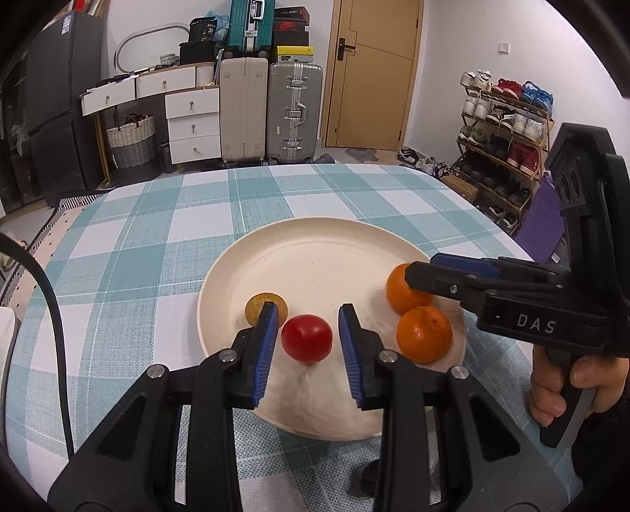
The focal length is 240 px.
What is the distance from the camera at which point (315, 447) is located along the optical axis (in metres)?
0.118

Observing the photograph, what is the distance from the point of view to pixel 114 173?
4.938ft

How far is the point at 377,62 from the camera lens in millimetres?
2100

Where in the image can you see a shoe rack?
(503, 130)

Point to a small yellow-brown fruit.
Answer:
(259,305)

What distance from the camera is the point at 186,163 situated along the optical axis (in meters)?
1.776

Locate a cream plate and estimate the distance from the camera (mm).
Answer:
[315, 244], 266 mm

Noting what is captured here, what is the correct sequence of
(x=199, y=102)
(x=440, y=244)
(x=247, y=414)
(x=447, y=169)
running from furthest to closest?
(x=447, y=169) → (x=199, y=102) → (x=440, y=244) → (x=247, y=414)

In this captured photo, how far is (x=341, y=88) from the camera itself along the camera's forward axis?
2.274 metres

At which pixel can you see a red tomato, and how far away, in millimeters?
(307, 342), 143 millimeters

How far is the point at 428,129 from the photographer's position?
7.882ft

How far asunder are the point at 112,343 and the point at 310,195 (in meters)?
0.322

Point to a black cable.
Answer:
[51,299]

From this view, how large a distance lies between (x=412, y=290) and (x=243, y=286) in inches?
5.70

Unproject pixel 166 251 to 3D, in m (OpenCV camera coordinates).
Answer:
(-0.165, 0.005, 0.248)

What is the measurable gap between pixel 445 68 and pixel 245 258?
3.000 m

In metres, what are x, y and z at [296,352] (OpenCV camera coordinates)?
(-0.008, 0.067, 0.145)

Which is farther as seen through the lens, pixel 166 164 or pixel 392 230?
pixel 166 164

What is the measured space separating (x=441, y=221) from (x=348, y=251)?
0.201 metres

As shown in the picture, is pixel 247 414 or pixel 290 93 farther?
pixel 290 93

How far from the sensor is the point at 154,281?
0.213m

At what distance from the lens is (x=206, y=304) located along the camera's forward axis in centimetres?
17.0
